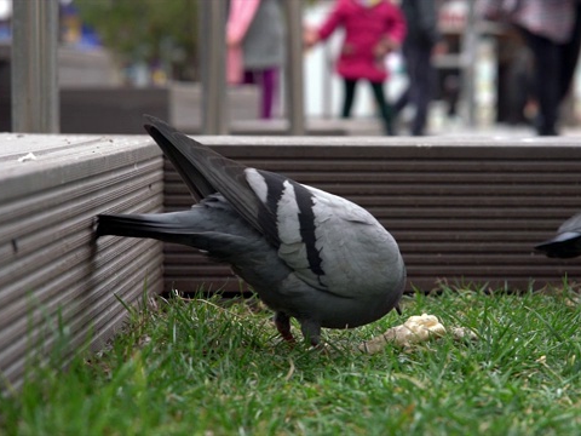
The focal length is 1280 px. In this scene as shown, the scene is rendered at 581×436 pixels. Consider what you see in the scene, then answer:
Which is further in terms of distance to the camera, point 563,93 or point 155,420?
point 563,93

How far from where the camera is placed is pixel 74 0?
943 inches

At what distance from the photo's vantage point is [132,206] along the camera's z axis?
4146 mm

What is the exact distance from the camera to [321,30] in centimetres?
1190

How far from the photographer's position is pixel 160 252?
4834 mm

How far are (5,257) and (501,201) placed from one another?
107 inches

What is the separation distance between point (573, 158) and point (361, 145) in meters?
0.85

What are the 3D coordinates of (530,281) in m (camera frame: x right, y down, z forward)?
(0.94, 0.25, 4.98)

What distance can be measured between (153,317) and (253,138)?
1359 millimetres

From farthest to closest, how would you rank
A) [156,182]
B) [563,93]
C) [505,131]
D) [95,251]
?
[505,131], [563,93], [156,182], [95,251]

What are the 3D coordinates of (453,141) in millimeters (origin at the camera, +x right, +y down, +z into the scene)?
(656, -310, 5153)

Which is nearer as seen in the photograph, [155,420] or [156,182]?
[155,420]

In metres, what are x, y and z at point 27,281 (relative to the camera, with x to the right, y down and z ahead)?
(-0.60, 0.14, 2.90)

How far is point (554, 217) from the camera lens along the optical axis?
16.6 ft

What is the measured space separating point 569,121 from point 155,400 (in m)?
22.3

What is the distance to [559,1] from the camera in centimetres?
888

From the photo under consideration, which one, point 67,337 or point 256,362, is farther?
point 256,362

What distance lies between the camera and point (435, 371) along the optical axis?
3398mm

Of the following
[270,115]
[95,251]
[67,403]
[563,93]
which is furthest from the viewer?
[270,115]

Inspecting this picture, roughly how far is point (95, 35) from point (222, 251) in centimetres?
2648

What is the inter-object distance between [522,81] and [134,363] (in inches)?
884

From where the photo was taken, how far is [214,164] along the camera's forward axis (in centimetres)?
362

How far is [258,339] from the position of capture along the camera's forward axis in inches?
153
